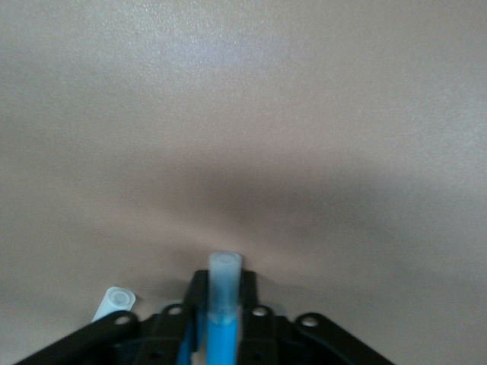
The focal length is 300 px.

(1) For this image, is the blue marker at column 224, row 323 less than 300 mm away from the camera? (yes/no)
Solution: Yes.
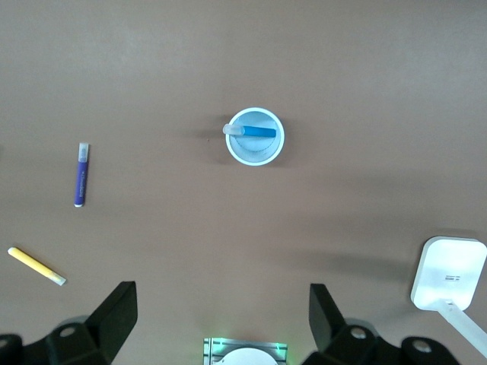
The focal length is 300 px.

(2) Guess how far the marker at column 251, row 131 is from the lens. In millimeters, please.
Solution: 479
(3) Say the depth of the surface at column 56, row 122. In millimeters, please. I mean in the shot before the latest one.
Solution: 142
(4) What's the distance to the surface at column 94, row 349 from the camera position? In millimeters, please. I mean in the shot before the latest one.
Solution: 96
